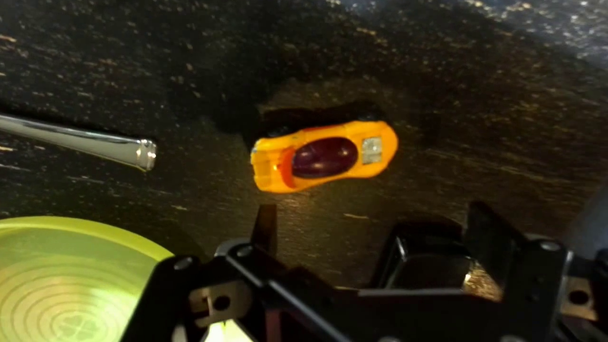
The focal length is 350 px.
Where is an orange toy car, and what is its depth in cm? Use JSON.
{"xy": [326, 157], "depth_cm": 16.8}
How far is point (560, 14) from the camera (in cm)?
17.3
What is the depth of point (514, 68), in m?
0.18
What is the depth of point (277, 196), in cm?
20.2
